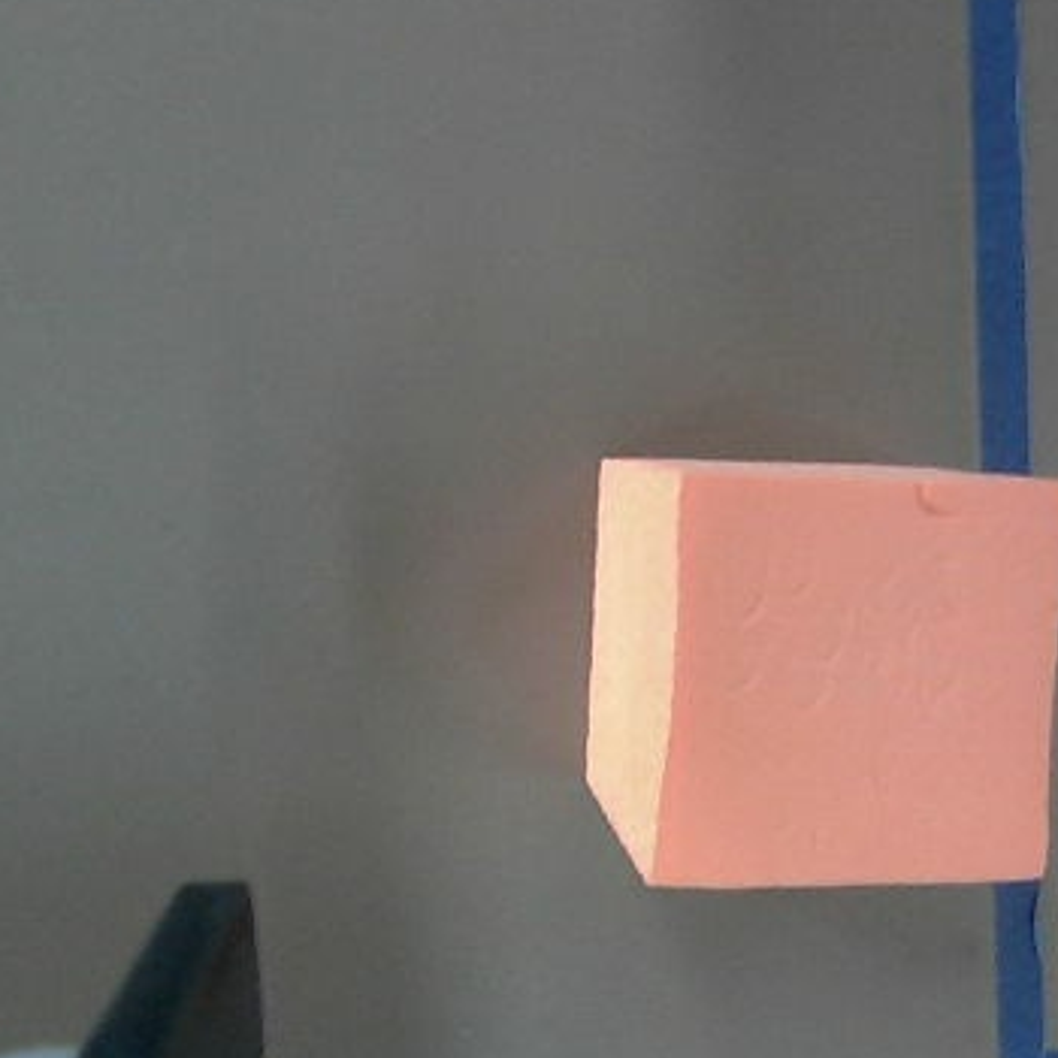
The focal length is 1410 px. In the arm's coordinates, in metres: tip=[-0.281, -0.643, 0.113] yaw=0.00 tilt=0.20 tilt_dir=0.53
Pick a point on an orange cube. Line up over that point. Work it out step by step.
Orange cube: at (829, 636)
Going straight down, the gripper lands at: (551, 730)
Gap right in the image ≈ 0.033 m
Gap up in the image ≈ 0.025 m
Image right, in the arm's axes = (cos(yaw), sin(yaw)) = (cos(0.00), sin(0.00)) = (1.000, 0.000)
Image up, in the arm's axes = (-sin(yaw), cos(yaw)) = (0.000, 1.000)
Move = gap right × image right + gap up × image up = 0.033 × (1.000, 0.000) + 0.025 × (0.000, 1.000) = (0.033, 0.025) m
Target = tip + move = (-0.281, -0.643) + (0.033, 0.025) = (-0.248, -0.618) m
Length of the move = √(0.033² + 0.025²) = 0.041 m
Lined up to begin with (within 0.02 m)? 0.041 ≥ 0.02, so no
